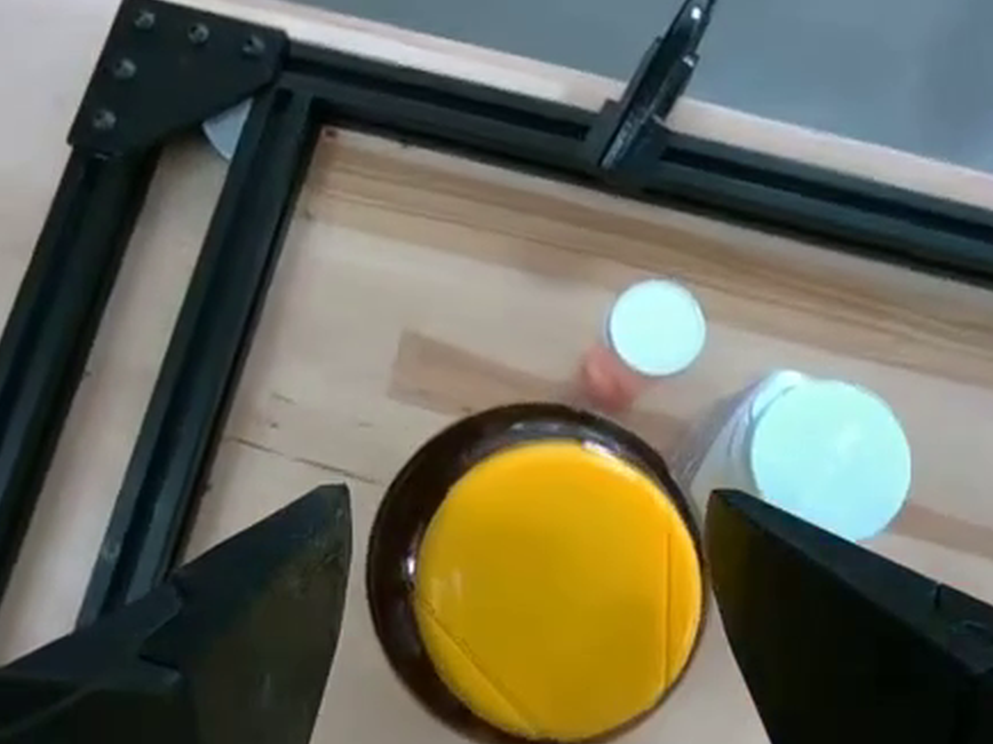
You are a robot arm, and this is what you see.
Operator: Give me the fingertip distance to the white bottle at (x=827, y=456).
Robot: 97 mm
